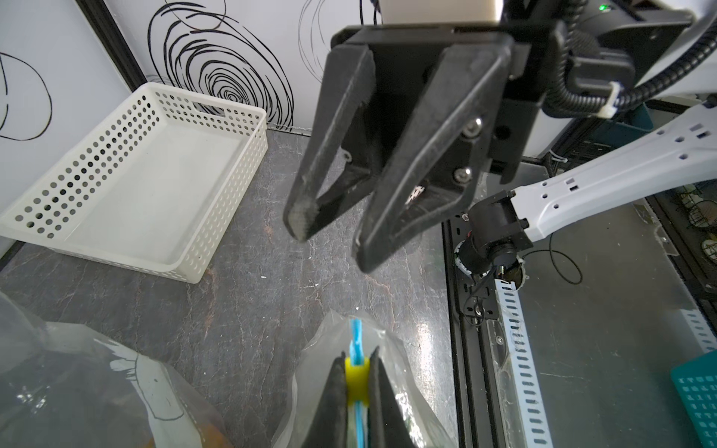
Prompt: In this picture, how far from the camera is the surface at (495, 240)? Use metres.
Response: 0.352m

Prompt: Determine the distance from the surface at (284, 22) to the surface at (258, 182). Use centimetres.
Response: 28.9cm

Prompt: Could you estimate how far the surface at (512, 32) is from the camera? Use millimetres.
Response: 95mm

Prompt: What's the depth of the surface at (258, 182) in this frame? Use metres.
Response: 0.518m

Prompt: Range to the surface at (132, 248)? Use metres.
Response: 0.415m

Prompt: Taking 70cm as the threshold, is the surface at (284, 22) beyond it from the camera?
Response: no

